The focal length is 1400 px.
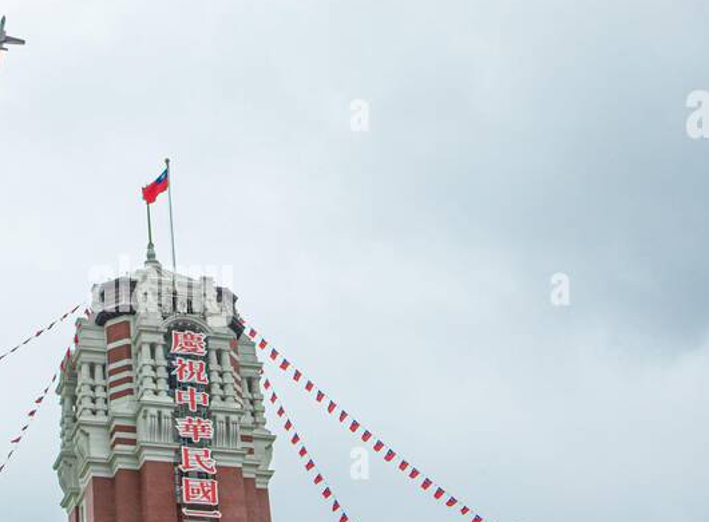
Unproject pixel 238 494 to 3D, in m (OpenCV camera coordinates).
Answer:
(-6.30, 12.81, 76.24)

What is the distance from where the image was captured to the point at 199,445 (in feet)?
251

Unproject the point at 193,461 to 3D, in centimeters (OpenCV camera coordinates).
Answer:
(-870, 1087, 7534)

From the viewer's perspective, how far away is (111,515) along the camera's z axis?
2954 inches

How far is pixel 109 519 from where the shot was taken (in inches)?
2952

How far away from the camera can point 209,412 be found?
7824 cm

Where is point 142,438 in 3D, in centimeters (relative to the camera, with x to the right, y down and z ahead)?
(-1155, 971, 7572)

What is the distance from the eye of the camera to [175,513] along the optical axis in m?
74.0

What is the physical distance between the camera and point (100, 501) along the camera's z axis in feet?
247

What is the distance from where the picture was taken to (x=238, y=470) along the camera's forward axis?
77.2 m

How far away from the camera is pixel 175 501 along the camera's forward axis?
7433 centimetres

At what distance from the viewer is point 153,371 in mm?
78756
